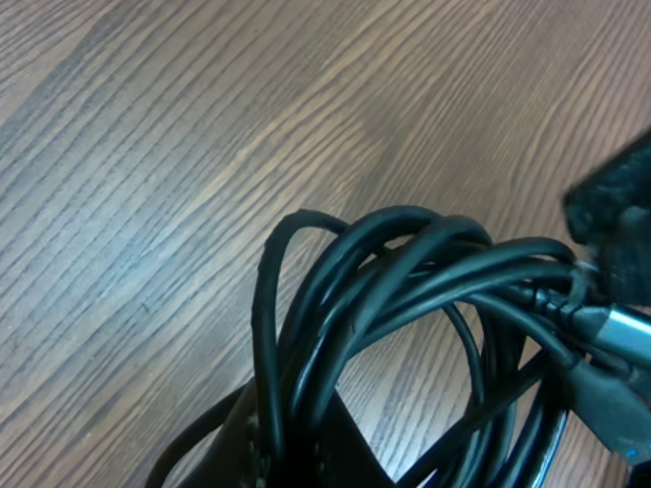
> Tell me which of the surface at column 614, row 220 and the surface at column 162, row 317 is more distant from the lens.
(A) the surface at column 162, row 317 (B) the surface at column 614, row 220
(A) the surface at column 162, row 317
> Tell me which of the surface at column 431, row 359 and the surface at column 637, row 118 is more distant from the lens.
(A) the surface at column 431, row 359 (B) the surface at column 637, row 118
(B) the surface at column 637, row 118
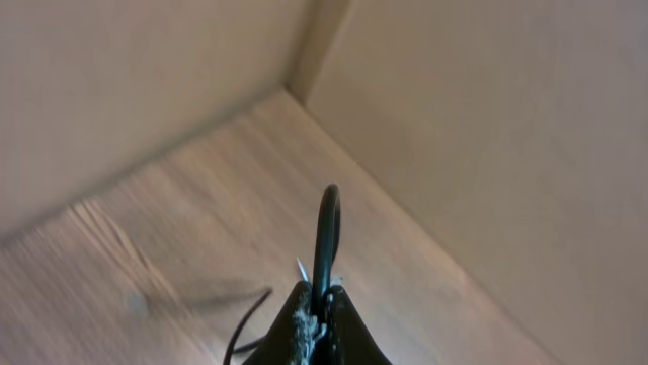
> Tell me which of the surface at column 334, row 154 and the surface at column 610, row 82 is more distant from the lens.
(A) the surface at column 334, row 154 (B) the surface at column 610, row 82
(A) the surface at column 334, row 154
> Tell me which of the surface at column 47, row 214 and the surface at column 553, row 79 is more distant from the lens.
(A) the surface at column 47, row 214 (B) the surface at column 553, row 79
(A) the surface at column 47, row 214
